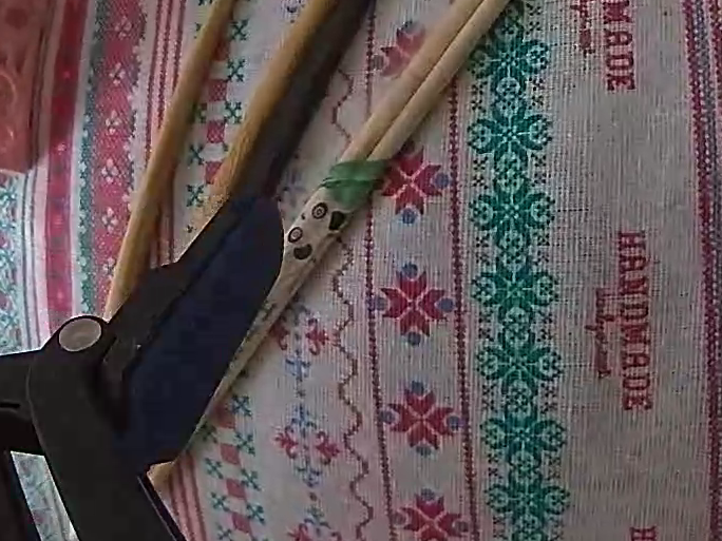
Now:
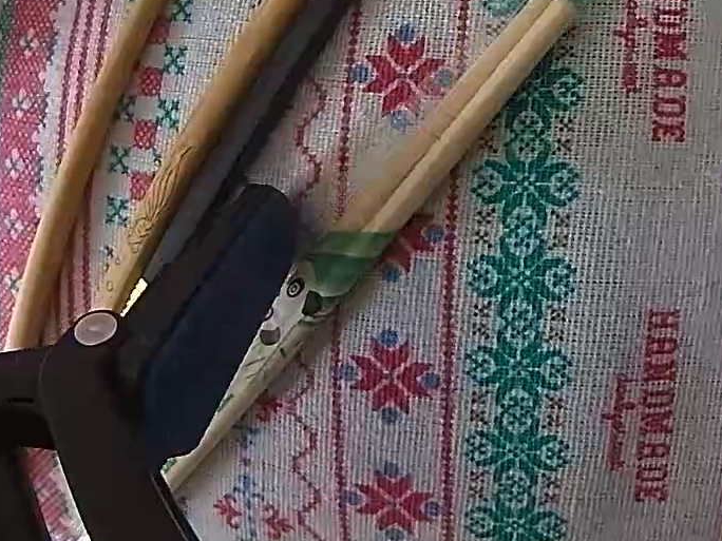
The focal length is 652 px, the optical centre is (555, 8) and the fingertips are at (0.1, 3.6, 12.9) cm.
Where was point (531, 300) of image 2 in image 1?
[521, 230]
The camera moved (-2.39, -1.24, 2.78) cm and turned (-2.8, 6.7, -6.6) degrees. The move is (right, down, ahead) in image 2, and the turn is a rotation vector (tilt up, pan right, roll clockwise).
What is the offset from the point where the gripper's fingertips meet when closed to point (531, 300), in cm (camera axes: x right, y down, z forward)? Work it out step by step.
Match in image 1: (521, 230)
Lens distortion: too large to triangulate
Depth by eye ≈ 10.6 cm
Right of the camera ≈ -0.4 cm
Down from the camera ≈ 5.1 cm
From the fingertips = (right, down, depth) - fingertips = (-0.4, 5.1, 10.6) - (0.1, 3.6, 12.9) = (-0.5, 1.5, -2.3) cm
If I closed now, would that point be between the fingertips? maybe
